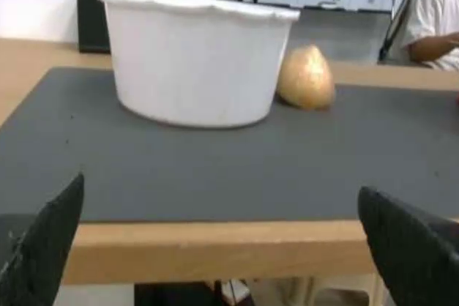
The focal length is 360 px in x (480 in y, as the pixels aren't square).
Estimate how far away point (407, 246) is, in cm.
9.9
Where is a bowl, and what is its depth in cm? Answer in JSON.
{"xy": [198, 61], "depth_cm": 34.3}
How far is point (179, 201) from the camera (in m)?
0.260
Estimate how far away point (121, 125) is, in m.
0.369
